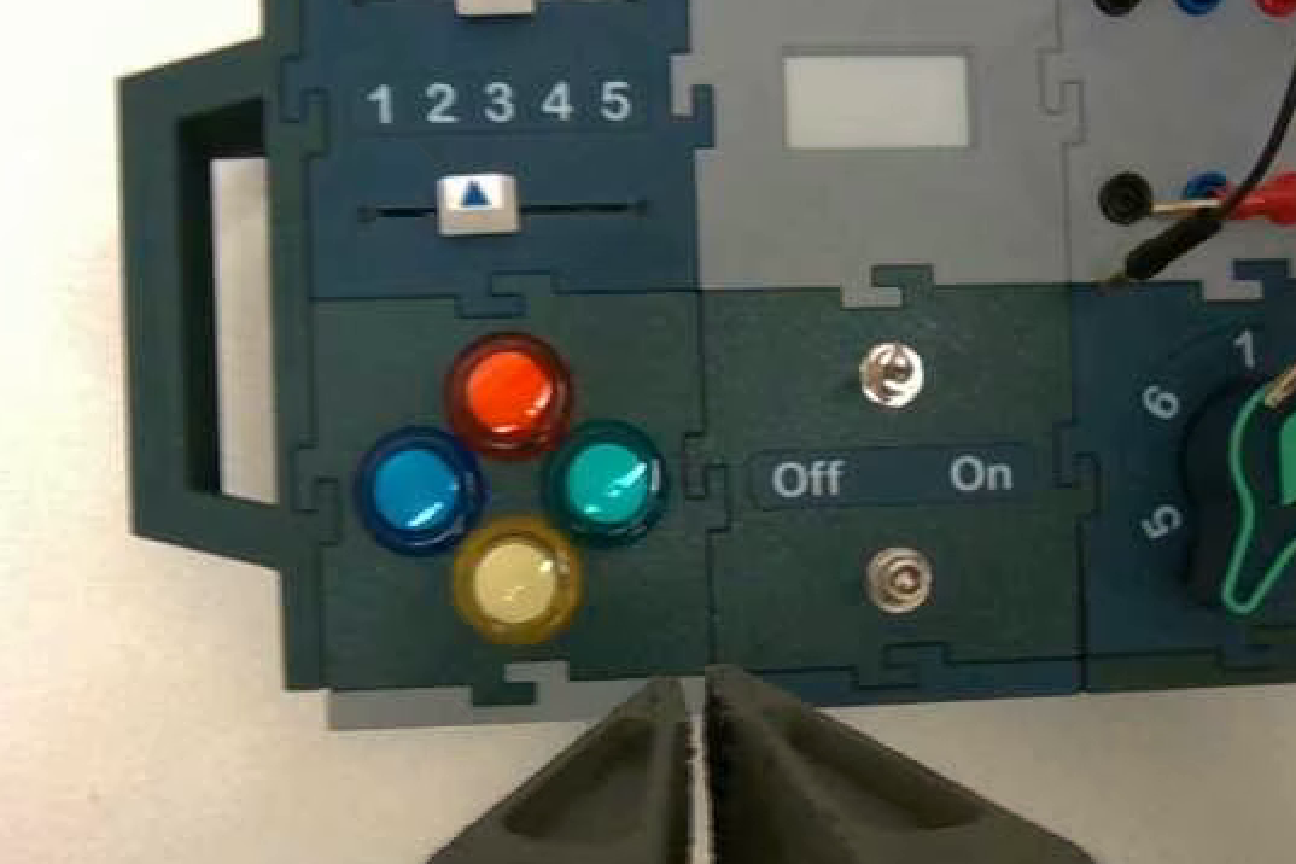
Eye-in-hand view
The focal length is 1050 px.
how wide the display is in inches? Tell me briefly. Something like 1.0 inches.
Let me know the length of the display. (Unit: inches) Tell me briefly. Around 2.0 inches, longest side.
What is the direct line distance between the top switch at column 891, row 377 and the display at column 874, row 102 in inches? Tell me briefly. Roughly 2.9 inches.
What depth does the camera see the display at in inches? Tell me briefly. It's 10.9 inches away.
